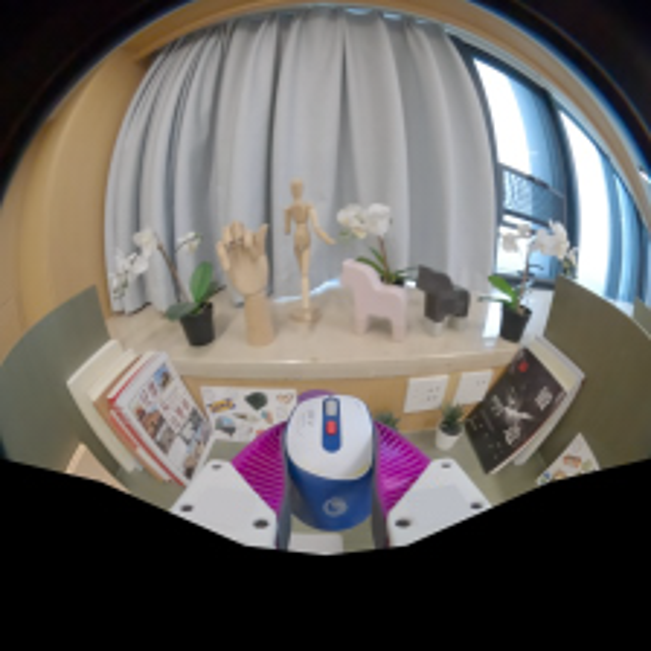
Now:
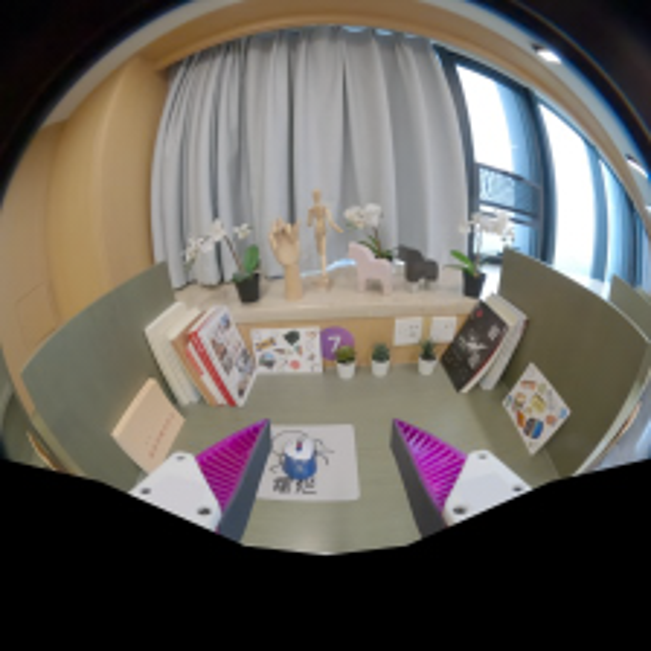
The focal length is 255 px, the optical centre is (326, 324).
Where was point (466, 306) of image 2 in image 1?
[505, 356]
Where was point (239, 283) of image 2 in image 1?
[183, 318]
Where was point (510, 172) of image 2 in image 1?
[535, 178]
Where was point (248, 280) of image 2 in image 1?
[196, 314]
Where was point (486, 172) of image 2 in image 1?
[512, 177]
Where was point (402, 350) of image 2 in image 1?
[415, 417]
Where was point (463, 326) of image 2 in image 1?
[498, 382]
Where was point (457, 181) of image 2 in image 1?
[484, 183]
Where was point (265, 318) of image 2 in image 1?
[218, 373]
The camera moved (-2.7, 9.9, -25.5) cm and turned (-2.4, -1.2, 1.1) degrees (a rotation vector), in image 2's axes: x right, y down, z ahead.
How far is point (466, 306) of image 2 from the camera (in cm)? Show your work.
Same point in image 1: (505, 356)
Lens distortion: too large to triangulate
Depth by eye ≈ 71.0 cm
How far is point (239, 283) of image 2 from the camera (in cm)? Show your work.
Same point in image 1: (183, 318)
Lens distortion: too large to triangulate
Depth by eye ≈ 73.7 cm
